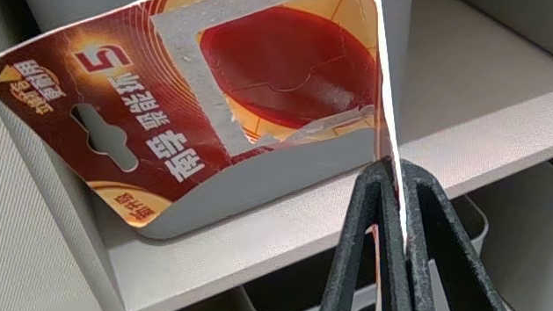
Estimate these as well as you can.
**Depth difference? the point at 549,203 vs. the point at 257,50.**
492 millimeters

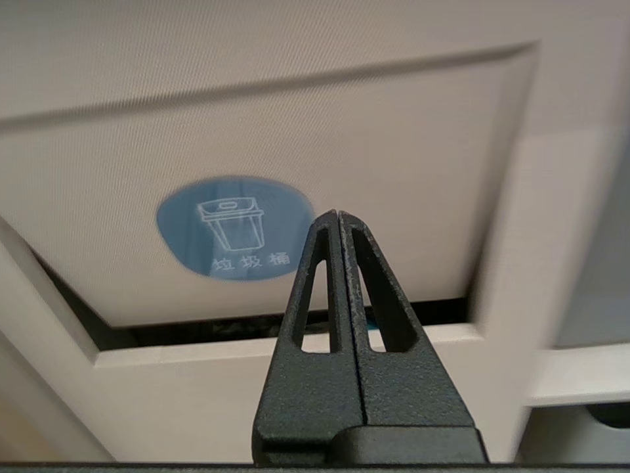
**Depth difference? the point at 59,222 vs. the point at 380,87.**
33 millimeters

